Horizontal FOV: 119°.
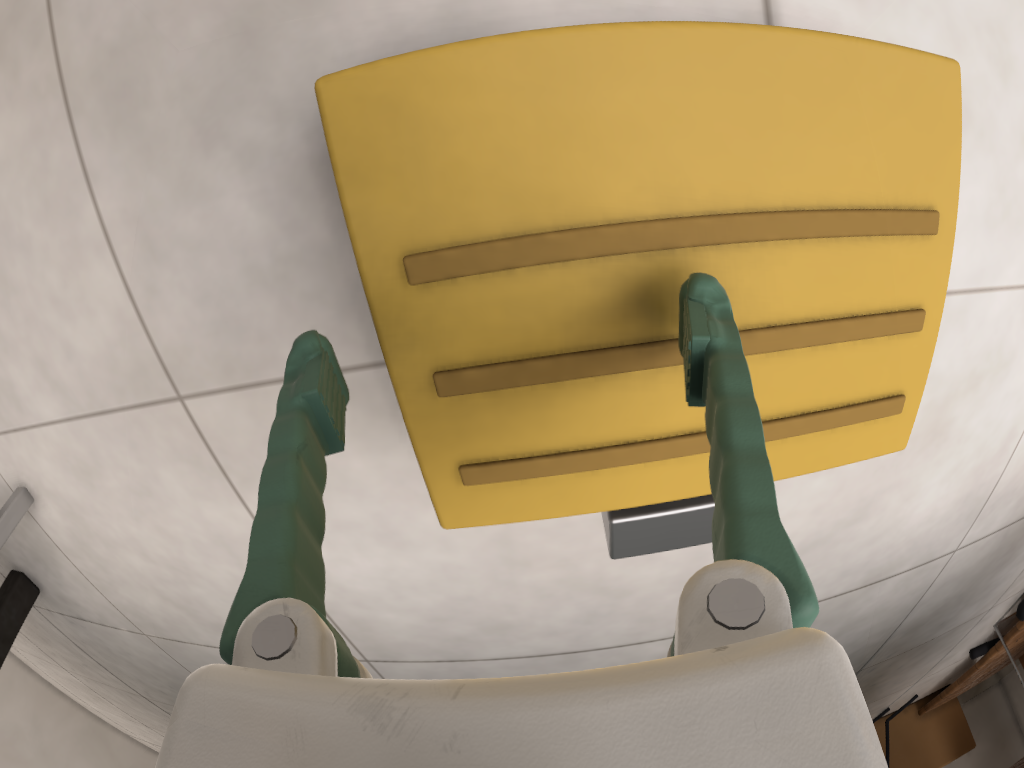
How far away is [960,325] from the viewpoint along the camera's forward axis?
0.337 meters

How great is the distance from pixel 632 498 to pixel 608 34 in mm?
206

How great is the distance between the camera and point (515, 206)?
0.552 ft

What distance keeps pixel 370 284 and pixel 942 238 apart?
263mm

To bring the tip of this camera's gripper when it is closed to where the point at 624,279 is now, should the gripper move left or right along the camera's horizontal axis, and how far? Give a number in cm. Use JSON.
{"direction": "right", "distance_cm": 4.5}

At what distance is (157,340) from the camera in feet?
1.121

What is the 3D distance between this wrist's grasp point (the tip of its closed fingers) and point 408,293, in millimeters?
42

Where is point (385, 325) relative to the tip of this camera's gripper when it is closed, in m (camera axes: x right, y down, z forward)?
(-0.048, -0.007, 0.015)

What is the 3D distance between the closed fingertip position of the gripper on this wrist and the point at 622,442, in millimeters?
82

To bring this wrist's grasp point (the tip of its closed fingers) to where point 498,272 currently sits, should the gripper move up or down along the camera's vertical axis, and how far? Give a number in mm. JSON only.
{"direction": "up", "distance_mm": 25}

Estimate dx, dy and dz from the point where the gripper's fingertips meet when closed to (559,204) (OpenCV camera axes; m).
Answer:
(0.019, -0.047, -0.008)

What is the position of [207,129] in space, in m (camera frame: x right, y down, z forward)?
(-0.203, -0.170, 0.254)

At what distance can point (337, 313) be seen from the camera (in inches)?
13.17

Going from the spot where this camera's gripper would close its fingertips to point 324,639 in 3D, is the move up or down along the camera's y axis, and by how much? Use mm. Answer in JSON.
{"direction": "down", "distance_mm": 60}

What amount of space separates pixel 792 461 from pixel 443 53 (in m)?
0.246

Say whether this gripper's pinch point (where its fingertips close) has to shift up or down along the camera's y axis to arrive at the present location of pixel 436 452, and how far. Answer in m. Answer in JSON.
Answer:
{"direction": "down", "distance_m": 0.048}

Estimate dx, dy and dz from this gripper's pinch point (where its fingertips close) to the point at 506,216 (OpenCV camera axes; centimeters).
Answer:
(0.1, -4.3, -0.6)

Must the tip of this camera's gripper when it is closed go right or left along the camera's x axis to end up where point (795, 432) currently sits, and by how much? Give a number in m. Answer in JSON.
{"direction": "right", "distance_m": 0.142}

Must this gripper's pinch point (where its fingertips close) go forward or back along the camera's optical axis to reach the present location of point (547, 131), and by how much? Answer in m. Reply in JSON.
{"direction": "back", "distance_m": 0.022}

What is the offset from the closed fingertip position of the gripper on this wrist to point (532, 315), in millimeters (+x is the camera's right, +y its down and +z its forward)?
(10, -10, 14)
